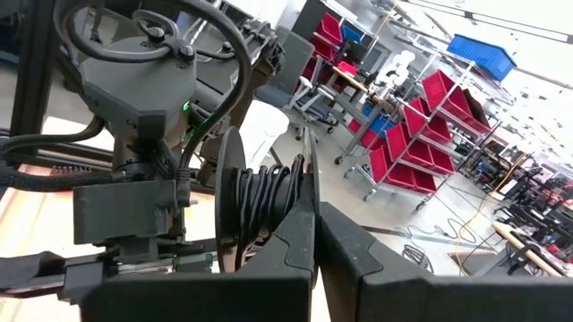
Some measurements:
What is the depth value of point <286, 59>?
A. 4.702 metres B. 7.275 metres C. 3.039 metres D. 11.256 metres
C. 3.039 metres
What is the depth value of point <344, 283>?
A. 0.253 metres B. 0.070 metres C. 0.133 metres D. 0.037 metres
B. 0.070 metres
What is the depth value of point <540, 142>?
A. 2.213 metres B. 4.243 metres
B. 4.243 metres
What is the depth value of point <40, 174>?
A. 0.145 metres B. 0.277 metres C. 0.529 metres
C. 0.529 metres
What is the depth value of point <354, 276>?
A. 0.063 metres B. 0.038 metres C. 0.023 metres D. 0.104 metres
A. 0.063 metres
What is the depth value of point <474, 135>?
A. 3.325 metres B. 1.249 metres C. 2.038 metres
A. 3.325 metres
